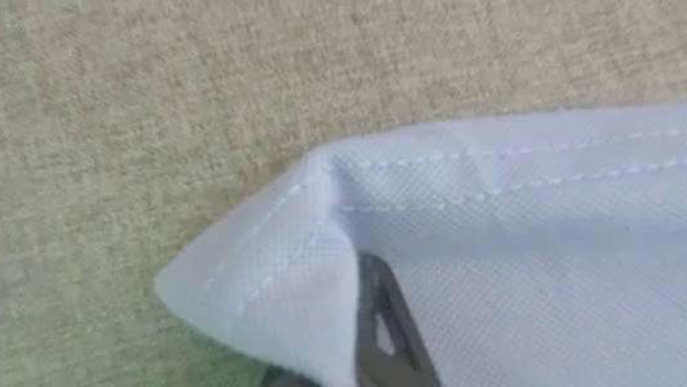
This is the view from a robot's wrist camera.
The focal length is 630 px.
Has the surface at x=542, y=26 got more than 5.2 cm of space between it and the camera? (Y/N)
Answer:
Y
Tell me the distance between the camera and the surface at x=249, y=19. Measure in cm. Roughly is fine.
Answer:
About 10 cm from the camera.
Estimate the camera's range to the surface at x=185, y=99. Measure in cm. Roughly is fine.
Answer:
I'd say 10 cm.
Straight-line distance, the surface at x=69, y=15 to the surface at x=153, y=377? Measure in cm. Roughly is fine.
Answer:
Approximately 6 cm.
